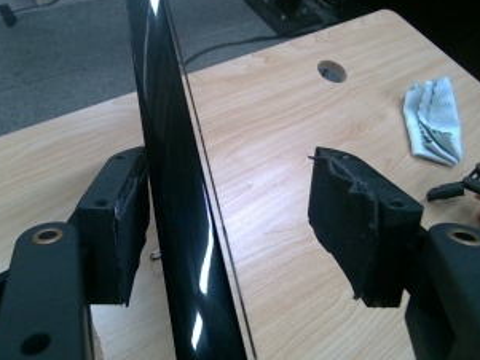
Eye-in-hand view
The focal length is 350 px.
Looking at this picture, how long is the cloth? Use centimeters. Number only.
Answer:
12
